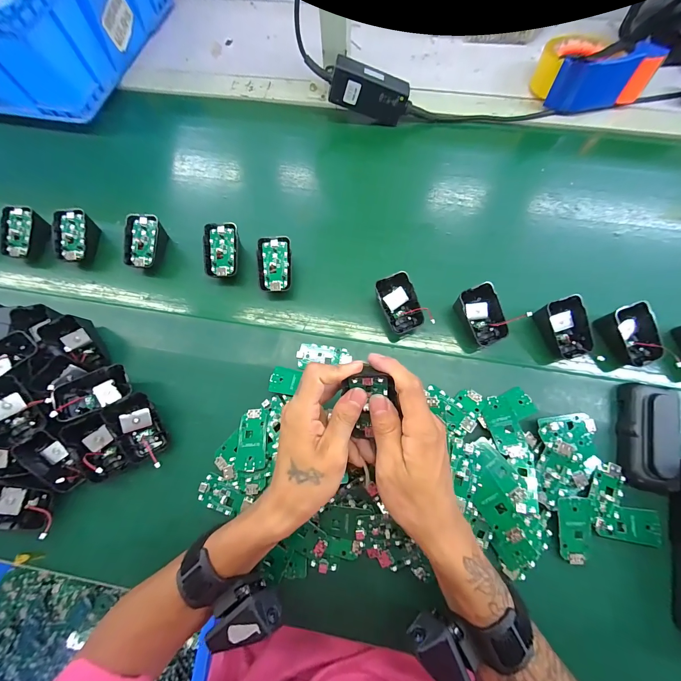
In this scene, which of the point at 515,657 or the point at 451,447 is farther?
the point at 451,447

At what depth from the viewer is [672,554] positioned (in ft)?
0.986

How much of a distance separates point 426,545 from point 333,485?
0.082 meters

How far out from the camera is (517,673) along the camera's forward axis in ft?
0.733

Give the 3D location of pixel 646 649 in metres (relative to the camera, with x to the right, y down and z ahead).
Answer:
(0.286, 0.289, 0.283)

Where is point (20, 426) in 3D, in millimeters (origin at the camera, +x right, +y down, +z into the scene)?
(-342, 92, 324)

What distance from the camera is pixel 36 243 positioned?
426 mm

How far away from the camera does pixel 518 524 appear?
284 mm

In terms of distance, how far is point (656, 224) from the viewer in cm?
41.9

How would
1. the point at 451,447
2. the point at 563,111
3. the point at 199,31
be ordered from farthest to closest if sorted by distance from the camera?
the point at 199,31 → the point at 563,111 → the point at 451,447

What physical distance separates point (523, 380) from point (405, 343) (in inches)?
5.53

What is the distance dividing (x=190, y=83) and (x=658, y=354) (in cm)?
79.9

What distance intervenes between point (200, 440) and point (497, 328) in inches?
14.71

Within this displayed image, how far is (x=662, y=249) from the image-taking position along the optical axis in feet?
1.361

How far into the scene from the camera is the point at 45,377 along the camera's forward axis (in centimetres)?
31.3

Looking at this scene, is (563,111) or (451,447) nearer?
(451,447)

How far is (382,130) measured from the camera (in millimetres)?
518

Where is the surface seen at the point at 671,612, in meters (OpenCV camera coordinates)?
(0.317, 0.261, 0.290)

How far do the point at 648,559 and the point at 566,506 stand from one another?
0.095 metres

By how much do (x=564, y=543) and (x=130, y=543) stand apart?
449 mm

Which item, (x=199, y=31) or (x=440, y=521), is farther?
(x=199, y=31)

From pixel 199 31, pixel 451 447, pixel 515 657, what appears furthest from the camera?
pixel 199 31

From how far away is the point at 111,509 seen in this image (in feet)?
1.071
